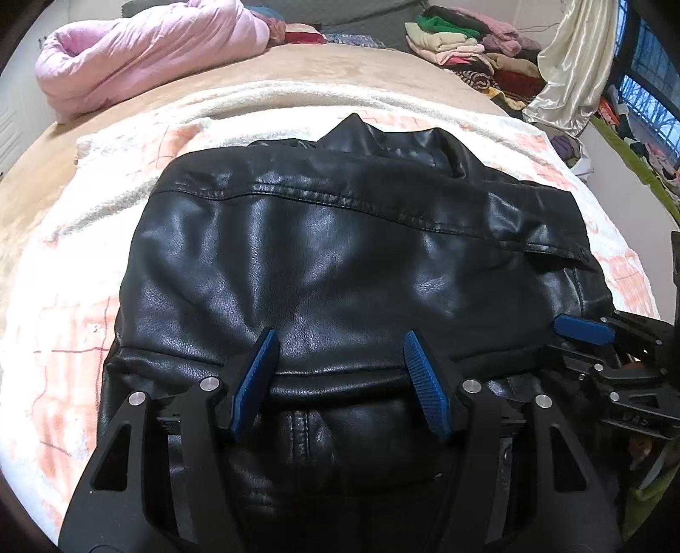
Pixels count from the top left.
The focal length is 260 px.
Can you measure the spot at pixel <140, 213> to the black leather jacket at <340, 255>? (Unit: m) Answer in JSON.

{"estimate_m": 0.197}

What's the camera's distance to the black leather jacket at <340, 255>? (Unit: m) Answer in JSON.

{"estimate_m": 0.144}

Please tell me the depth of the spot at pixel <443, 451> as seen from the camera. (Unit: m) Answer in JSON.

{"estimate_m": 0.106}

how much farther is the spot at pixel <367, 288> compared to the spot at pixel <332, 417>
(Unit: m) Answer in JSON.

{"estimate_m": 0.027}

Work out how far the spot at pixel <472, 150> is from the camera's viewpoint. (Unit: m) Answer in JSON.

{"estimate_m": 0.342}

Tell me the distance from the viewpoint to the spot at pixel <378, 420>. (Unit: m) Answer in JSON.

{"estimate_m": 0.117}

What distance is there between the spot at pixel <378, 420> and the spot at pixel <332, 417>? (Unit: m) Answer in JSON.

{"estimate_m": 0.023}

